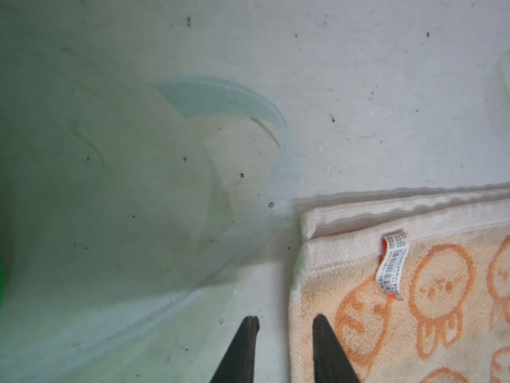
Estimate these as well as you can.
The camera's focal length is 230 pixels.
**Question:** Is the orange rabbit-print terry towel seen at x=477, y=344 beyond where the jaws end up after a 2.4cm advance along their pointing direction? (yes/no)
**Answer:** yes

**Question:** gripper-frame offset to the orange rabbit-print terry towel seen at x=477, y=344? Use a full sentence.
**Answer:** Using the gripper's own axes, the move from the fingertips to the orange rabbit-print terry towel seen at x=477, y=344 is 5.6in right, 3.1in down and 1.7in forward.

